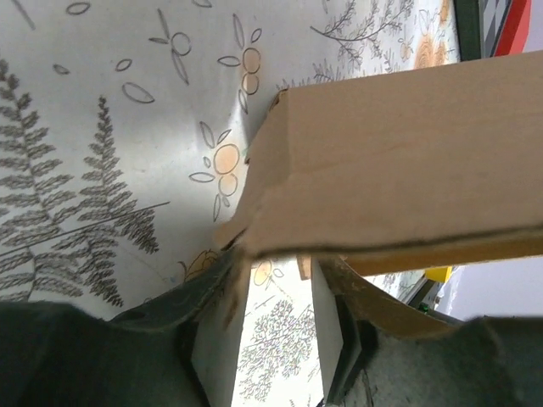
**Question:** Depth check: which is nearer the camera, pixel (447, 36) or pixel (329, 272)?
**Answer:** pixel (329, 272)

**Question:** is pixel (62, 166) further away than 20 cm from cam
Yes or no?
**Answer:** no

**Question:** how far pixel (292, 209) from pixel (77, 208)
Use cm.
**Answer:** around 5.7 cm

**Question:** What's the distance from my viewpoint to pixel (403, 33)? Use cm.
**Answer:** around 23.3 cm

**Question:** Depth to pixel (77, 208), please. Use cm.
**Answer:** around 9.6 cm

